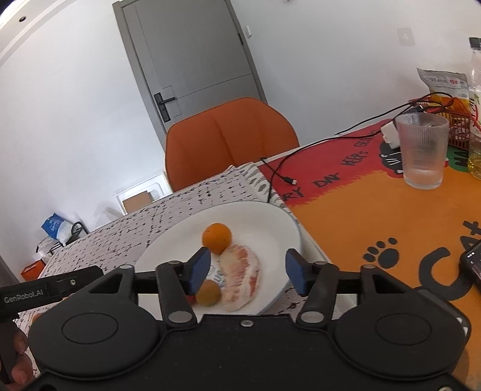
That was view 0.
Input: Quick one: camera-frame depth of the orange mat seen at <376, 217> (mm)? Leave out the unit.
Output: 253
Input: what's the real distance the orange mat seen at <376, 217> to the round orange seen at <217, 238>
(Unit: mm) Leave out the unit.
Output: 202
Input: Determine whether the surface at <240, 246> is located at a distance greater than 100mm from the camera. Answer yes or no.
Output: Yes.
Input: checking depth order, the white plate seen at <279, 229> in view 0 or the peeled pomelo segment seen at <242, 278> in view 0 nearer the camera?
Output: peeled pomelo segment
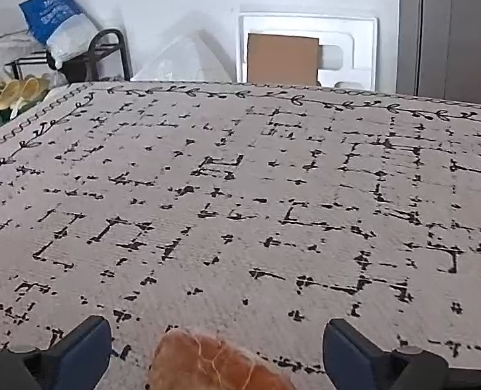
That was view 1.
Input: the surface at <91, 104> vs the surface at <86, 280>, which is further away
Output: surface at <91, 104>
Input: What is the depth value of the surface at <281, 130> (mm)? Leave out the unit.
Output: 347
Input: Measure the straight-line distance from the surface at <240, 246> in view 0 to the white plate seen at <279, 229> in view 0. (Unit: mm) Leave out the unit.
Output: 47
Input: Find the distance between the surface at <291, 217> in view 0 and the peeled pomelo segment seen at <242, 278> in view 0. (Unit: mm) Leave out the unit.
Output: 82
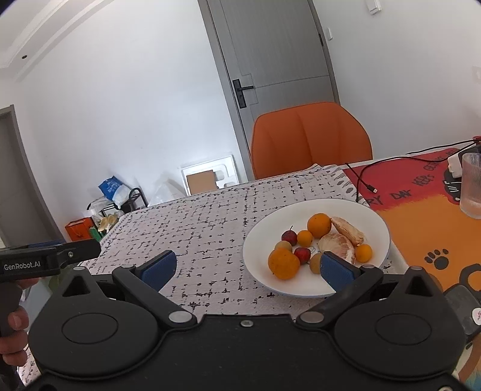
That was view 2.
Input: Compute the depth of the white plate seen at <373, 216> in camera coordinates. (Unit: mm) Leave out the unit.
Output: 291
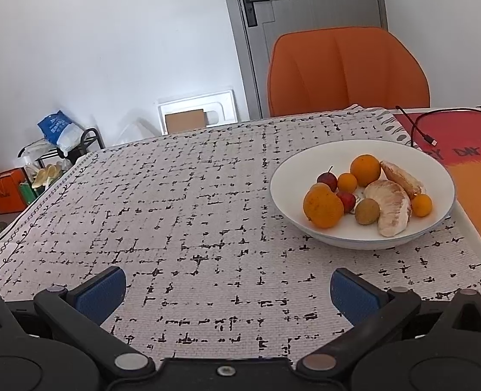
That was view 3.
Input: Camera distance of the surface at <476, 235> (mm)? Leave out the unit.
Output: 250
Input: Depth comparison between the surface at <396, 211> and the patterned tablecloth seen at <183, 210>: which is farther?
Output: patterned tablecloth seen at <183, 210>
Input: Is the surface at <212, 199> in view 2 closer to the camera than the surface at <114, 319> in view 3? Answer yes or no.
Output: No.
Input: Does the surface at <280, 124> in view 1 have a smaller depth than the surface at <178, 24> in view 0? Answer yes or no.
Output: Yes.
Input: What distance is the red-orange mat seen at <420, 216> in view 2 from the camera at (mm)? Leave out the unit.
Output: 309
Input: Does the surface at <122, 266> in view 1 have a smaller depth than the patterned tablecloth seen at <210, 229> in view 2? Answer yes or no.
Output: Yes.
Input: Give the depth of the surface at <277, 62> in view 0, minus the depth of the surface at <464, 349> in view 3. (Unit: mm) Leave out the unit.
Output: 1120
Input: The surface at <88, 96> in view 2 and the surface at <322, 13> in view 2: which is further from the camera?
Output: surface at <88, 96> in view 2
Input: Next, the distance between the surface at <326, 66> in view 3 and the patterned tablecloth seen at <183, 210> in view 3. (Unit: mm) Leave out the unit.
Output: 643
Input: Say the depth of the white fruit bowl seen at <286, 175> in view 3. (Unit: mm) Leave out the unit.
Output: 371
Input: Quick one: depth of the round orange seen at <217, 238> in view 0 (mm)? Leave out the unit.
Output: 263
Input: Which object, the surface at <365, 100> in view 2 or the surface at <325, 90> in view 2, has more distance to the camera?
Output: surface at <325, 90> in view 2
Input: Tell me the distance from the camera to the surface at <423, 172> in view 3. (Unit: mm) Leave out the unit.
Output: 332
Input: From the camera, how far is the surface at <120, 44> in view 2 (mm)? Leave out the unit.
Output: 1384
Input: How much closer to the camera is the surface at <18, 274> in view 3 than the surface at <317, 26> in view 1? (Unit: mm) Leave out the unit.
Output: 1191
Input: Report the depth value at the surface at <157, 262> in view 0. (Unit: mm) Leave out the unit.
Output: 269
